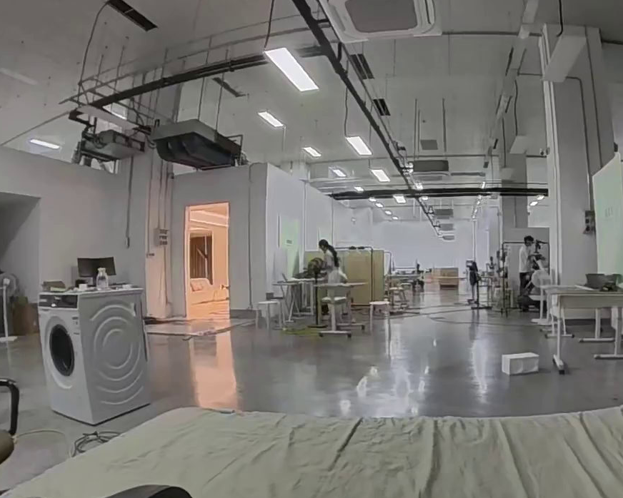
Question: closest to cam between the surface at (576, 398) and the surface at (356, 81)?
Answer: the surface at (576, 398)

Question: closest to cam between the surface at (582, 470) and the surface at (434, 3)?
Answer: the surface at (582, 470)

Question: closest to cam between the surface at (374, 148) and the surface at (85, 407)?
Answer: the surface at (85, 407)

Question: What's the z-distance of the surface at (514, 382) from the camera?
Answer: 2.88m

